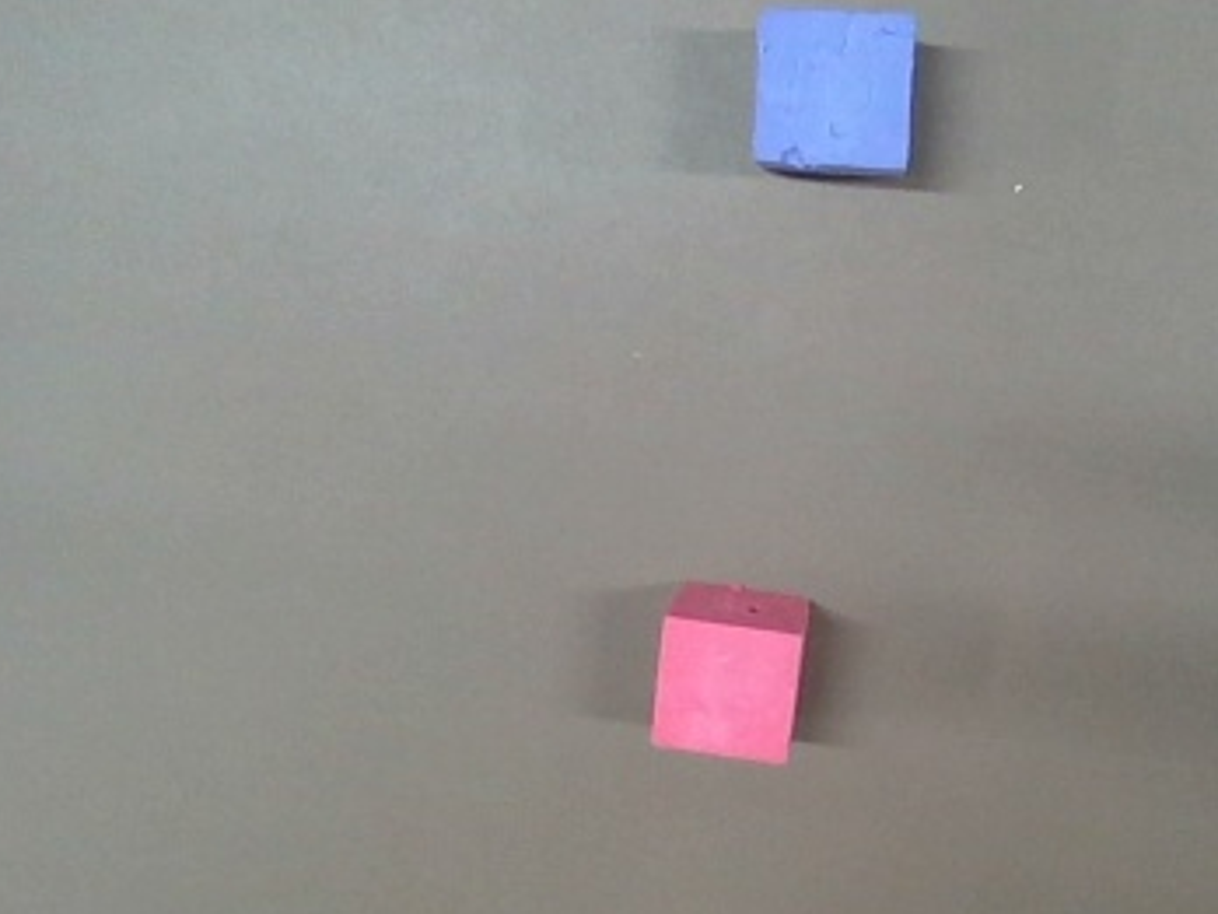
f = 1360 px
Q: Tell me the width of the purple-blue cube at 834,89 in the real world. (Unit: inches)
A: 2.4 inches
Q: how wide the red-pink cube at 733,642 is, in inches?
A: 2.4 inches
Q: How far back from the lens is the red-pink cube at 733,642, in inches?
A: 22.8 inches
